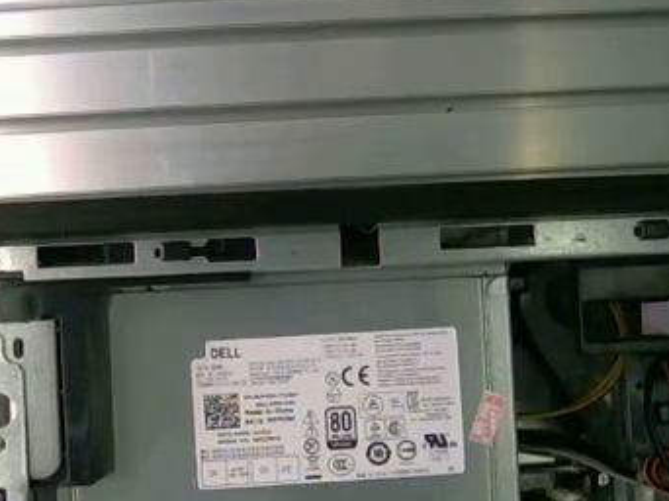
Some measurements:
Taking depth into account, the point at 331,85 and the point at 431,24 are 59 mm apart.
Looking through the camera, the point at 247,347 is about 220 mm away.
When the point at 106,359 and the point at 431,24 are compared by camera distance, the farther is the point at 431,24.
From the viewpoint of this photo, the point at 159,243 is 212 mm away.
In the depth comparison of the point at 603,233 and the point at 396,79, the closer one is the point at 603,233.
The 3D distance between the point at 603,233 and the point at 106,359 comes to 145 mm.
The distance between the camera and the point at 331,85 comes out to 393 mm.
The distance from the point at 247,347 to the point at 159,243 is 39 mm.
